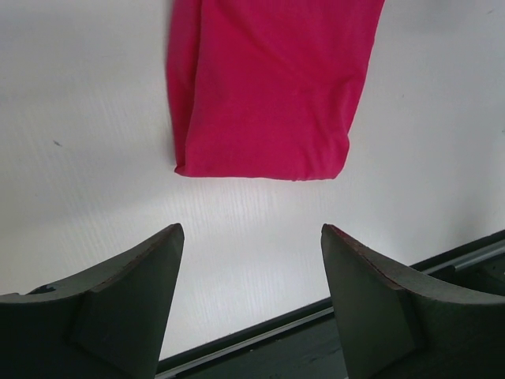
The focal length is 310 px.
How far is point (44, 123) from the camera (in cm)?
25.9
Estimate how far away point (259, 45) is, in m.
0.257
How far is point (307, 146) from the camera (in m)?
0.301
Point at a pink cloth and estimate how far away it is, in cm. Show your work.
Pixel: (265, 74)
Edge pixels: (168, 90), (361, 90)
Size in the image = 361 − 168 = 193 px
Physical size ≈ 18.3 cm
Distance = focal length × physical size / size in the image = 310 × 18.3 / 193 = 29.4 cm
